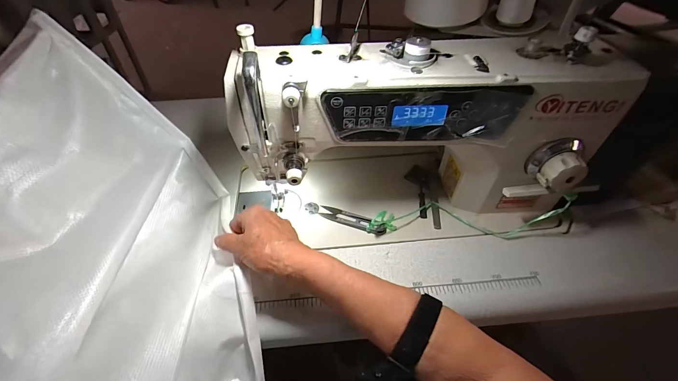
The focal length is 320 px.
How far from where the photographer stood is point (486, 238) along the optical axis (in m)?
0.430

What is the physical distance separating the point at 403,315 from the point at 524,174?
0.239m

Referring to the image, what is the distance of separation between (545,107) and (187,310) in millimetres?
415

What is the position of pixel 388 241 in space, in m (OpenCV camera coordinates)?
(0.066, 0.070, 0.436)

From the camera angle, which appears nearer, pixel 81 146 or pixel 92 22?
pixel 81 146

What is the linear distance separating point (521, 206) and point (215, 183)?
437 mm

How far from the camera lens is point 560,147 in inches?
14.43

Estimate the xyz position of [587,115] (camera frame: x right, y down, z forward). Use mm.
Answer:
(262, -79, 345)

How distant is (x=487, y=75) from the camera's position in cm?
31.7

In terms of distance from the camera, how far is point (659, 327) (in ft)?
1.749

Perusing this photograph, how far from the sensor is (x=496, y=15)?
61.3 centimetres

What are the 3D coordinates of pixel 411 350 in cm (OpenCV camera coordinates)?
(6.4, 14.0, 28.3)

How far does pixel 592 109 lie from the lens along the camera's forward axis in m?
0.338

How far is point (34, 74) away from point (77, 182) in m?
0.119

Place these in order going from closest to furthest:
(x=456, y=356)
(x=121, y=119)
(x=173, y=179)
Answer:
1. (x=456, y=356)
2. (x=121, y=119)
3. (x=173, y=179)

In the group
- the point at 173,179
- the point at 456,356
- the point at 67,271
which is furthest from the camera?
the point at 173,179

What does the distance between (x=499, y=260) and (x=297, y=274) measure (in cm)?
26.2

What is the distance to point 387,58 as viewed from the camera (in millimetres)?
336

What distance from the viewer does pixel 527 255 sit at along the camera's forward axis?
407mm

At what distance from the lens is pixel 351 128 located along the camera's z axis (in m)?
0.341

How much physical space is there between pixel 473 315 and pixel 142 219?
1.316 feet

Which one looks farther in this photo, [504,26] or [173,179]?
[504,26]
